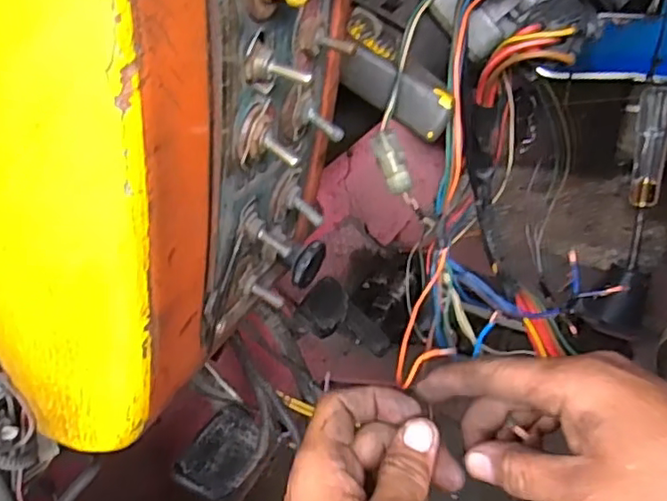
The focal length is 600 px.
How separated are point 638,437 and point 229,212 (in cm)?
19.2

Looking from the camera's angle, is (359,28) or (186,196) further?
(359,28)

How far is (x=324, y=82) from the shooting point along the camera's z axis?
0.300 metres

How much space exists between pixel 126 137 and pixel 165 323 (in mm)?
89

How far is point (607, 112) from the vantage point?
1.496m

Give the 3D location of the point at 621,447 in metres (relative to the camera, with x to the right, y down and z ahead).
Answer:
(0.117, 0.081, 0.251)

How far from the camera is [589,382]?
0.868 feet

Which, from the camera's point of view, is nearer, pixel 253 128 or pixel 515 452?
pixel 253 128

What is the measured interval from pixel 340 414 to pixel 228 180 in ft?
0.440

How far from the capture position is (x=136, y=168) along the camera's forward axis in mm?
188

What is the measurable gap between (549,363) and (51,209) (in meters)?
0.221

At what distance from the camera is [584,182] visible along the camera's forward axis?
150.3cm

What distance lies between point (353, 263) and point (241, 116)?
2.926 ft

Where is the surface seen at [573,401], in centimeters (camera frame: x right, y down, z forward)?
(10.4, 6.6, 26.6)

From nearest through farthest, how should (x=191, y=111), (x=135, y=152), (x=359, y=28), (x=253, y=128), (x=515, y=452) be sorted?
(x=135, y=152) < (x=191, y=111) < (x=253, y=128) < (x=515, y=452) < (x=359, y=28)

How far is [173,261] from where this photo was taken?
0.744ft

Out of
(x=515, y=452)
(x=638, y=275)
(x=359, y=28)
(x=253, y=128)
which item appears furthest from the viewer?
(x=638, y=275)

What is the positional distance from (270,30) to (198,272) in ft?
0.334

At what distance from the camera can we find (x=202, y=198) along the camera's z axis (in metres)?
0.233

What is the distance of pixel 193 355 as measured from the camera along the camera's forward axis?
0.936 ft

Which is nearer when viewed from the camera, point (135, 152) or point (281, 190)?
point (135, 152)

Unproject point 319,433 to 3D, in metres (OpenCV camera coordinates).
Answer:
(-0.008, 0.090, 0.295)

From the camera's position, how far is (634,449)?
24.8 centimetres
